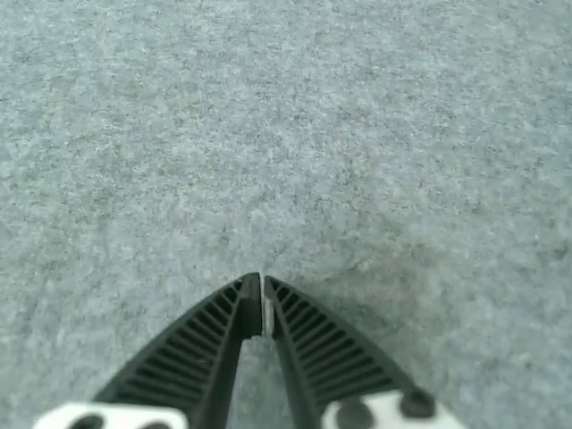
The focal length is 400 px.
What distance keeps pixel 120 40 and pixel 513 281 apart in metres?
0.277

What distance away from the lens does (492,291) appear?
199mm

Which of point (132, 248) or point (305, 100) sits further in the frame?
point (305, 100)

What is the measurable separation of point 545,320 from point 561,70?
0.208m

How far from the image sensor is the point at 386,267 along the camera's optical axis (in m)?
0.200

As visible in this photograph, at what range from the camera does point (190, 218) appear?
0.204 m

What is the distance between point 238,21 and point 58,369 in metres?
0.248

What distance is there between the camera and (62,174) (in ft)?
0.689

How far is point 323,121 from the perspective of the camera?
9.81 inches

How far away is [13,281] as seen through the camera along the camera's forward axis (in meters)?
0.180

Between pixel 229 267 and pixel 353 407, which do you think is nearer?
pixel 353 407

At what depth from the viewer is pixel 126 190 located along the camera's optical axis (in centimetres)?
20.9

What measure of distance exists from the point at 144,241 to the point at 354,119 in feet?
0.476

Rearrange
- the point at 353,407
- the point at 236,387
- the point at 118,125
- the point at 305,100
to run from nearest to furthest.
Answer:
the point at 353,407 → the point at 236,387 → the point at 118,125 → the point at 305,100

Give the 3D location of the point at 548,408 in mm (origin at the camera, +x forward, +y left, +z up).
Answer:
(173, -114, -83)

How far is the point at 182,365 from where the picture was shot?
3.54 inches

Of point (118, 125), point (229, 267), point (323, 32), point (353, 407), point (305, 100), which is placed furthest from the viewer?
point (323, 32)

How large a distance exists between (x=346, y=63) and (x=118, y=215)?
0.182m

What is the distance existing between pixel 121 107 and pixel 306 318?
0.188 metres

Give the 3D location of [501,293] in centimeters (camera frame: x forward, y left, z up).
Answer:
(19.9, -10.7, -3.8)

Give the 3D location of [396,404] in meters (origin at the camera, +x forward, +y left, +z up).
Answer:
(0.074, -0.021, -0.035)

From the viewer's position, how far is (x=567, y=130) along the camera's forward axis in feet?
0.875

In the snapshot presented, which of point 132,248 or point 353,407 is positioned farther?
point 132,248
